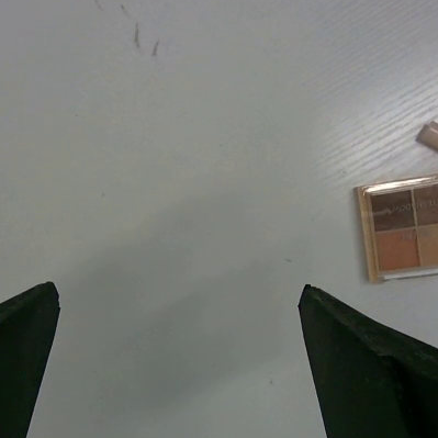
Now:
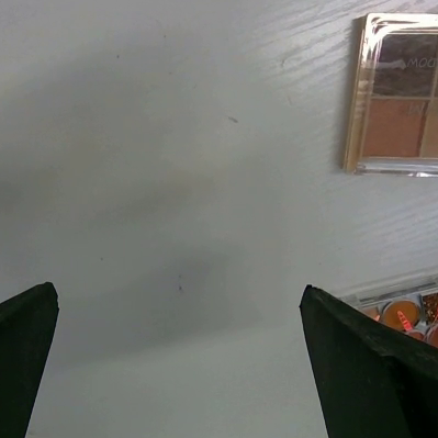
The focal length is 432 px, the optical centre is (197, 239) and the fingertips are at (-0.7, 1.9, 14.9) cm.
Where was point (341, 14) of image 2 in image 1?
[344, 187]
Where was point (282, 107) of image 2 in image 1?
[318, 247]
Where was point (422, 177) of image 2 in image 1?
[428, 278]
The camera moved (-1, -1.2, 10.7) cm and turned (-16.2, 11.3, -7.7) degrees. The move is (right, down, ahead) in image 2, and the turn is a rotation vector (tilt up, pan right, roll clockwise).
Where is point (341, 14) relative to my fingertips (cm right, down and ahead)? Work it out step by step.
Match in image 1: (344, 187)
Lens distortion: small
Corrected for the turn = (344, 187) rotated by (16.2, -11.3, 7.7) degrees = (274, 77)
Shift in x = 274 - 341 = -67 px
Pixels from centre = 274 - 197 = 77 px
Depth = (focal length * move right - pixels from centre * move ahead) / shift = (432 * (-1) - 77 * 10.7) / (-67) = (-432 - 823.9) / (-67) = -1255.9 / (-67) = 18.7 cm
Right of the camera ~ 6.4 cm
Down from the camera ~ -9.8 cm
Offset = (right, down, depth) - fingertips = (6.4, -9.8, 18.7) - (-0.7, 1.9, 14.9) = (7.1, -11.7, 3.8) cm
Is that point where the fingertips would close? no
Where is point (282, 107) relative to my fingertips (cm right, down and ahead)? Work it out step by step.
Match in image 1: (318, 247)
Lens distortion: small
Corrected for the turn = (318, 247) rotated by (16.2, -11.3, 7.7) degrees = (238, 135)
Shift in x = 238 - 282 = -44 px
Pixels from centre = 238 - 197 = 41 px
Depth = (focal length * move right - pixels from centre * move ahead) / shift = (432 * (-1) - 41 * 10.7) / (-44) = (-432 - 438.7) / (-44) = -870.7 / (-44) = 19.8 cm
Right of the camera = (x - centre x) * depth / focal length = (282 - 197) * 19.8 / 432 = 3.9 cm
Down from the camera = (y - centre y) * depth / focal length = (107 - 239) * 19.8 / 432 = -6.0 cm
Offset = (right, down, depth) - fingertips = (3.9, -6.0, 19.8) - (-0.7, 1.9, 14.9) = (4.6, -7.9, 4.9) cm
Is that point where the fingertips would close? no
